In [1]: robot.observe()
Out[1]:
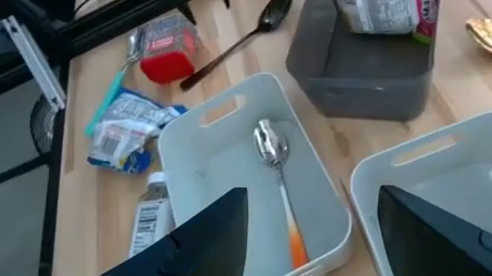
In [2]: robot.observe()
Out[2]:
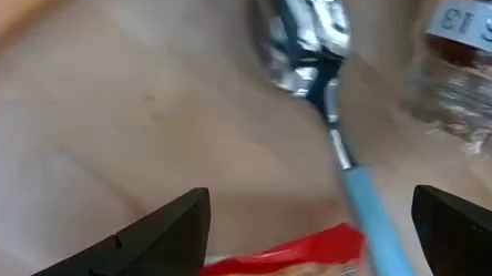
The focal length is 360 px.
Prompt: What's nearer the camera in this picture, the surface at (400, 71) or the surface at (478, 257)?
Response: The surface at (478, 257), I think.

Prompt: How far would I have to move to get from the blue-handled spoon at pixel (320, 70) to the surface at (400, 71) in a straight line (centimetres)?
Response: Best guess: 2.7 centimeters.

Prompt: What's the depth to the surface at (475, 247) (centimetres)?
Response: 7.2 centimeters from the camera.

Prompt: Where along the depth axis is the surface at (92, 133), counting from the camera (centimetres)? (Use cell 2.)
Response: Maybe 12.6 centimeters.

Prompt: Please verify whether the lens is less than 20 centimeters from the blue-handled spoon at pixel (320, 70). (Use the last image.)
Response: yep

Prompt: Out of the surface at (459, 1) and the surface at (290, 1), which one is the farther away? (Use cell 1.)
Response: I think the surface at (290, 1).

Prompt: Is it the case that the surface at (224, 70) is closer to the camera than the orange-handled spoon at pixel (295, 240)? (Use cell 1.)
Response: nope

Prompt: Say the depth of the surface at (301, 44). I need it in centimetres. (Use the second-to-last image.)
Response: It's roughly 38.5 centimeters from the lens.

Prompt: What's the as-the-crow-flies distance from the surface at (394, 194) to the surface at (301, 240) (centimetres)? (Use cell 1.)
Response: Best guess: 26.6 centimeters.

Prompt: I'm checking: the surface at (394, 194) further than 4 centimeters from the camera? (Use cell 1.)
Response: yep

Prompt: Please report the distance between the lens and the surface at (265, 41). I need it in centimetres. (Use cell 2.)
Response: The surface at (265, 41) sits about 11.0 centimeters away.

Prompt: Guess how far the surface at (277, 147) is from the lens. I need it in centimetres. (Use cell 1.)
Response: It's 38.8 centimeters away.

